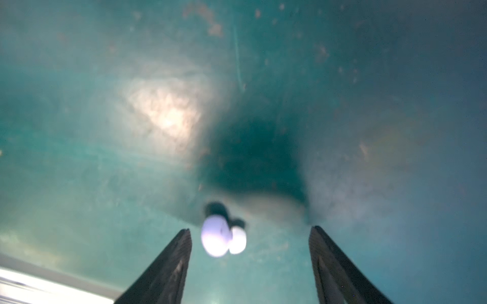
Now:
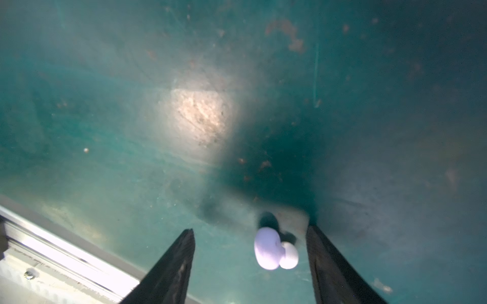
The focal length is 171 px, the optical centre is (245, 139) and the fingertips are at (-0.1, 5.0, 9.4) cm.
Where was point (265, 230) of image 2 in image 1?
[212, 219]
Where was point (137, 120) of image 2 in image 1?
[58, 114]
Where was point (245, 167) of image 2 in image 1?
[184, 156]
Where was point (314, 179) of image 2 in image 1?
[255, 162]
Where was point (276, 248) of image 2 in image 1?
[223, 234]
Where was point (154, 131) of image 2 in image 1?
[81, 125]
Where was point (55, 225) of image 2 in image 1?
out of view
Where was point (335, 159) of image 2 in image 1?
[268, 141]
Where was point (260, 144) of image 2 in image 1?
[197, 131]
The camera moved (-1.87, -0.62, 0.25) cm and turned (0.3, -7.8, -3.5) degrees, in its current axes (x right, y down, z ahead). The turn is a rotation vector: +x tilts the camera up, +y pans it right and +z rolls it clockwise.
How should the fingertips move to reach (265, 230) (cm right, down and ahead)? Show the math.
In image 1: (212, 219)
Lens distortion: small
With the camera's turn undone = (212, 219) rotated by (-0.3, 7.8, 3.5) degrees = (231, 217)
Parallax in x = 231 - 265 = -34 px
Pixels from centre = 231 - 245 = -14 px
Depth = (focal length × move right - pixels from centre × move ahead) / parallax = (171 × (-1.87) - (-14) × 0.25) / (-34) = (-319.77 - (-3.5)) / (-34) = -316.27 / (-34) = 9.3 cm
Right of the camera ≈ 1.1 cm
Down from the camera ≈ 4.7 cm
From the fingertips = (right, down, depth) - fingertips = (1.1, 4.7, 9.3) - (-0.1, 5.0, 9.4) = (1.2, -0.3, -0.1) cm
Would the fingertips close on that exact spot? yes
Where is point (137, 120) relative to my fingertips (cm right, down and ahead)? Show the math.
In image 1: (58, 114)
Lens distortion: small
With the camera's turn undone = (58, 114) rotated by (-0.3, 7.8, 3.5) degrees = (104, 109)
Parallax in x = 104 - 137 = -33 px
Pixels from centre = 104 - 245 = -141 px
Depth = (focal length × move right - pixels from centre × move ahead) / parallax = (171 × (-1.87) - (-141) × 0.25) / (-33) = (-319.77 - (-35.25)) / (-33) = -284.52 / (-33) = 8.6 cm
Right of the camera = (x - centre x) × depth / focal length = (137 - 245) × 8.6 / 171 = -5.4 cm
Down from the camera = (y - centre y) × depth / focal length = (120 - 139) × 8.6 / 171 = -1.0 cm
From the fingertips = (right, down, depth) - fingertips = (-5.4, -1.0, 8.6) - (-0.1, 5.0, 9.4) = (-5.3, -6.0, -0.8) cm
Would the fingertips close on that exact spot? no
